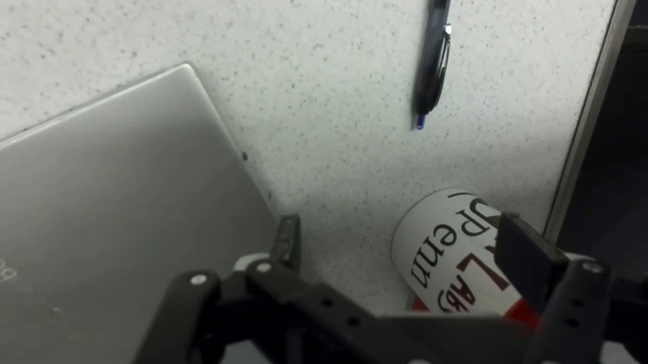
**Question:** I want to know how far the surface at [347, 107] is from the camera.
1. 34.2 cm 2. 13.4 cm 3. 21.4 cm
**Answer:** 3

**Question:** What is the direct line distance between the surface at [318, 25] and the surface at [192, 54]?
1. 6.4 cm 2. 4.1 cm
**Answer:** 1

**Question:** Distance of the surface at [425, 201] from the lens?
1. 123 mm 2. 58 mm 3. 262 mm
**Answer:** 3

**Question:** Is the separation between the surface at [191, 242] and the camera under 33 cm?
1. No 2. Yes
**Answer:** 2

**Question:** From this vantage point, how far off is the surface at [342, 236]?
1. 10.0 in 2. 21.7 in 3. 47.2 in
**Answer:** 1

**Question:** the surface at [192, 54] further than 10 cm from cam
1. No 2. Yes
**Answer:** 2

